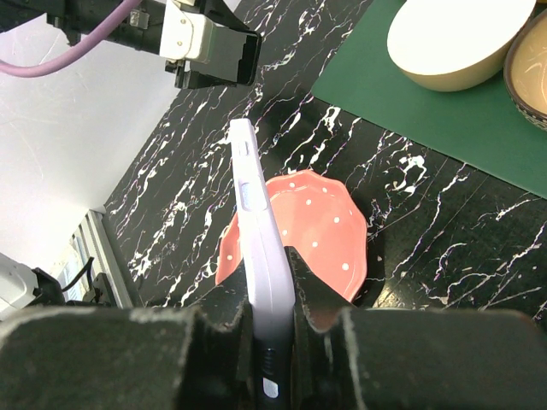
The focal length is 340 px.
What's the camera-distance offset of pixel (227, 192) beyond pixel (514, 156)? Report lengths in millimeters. 211
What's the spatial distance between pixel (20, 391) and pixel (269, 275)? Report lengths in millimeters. 68
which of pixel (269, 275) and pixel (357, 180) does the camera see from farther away pixel (357, 180)
